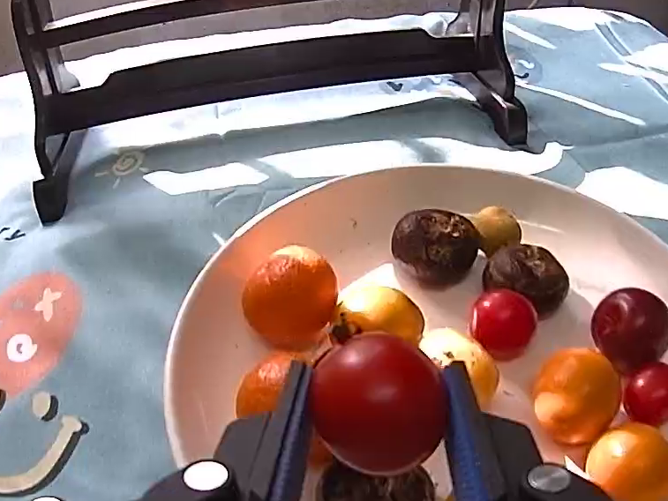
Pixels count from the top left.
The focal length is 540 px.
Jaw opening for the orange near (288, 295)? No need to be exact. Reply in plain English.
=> Roughly 43 millimeters.
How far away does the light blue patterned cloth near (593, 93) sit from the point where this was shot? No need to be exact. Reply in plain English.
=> Close to 440 millimeters.
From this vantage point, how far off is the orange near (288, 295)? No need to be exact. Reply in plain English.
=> Around 224 millimeters.
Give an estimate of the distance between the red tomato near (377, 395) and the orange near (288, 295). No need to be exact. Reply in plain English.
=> They're about 123 millimeters apart.
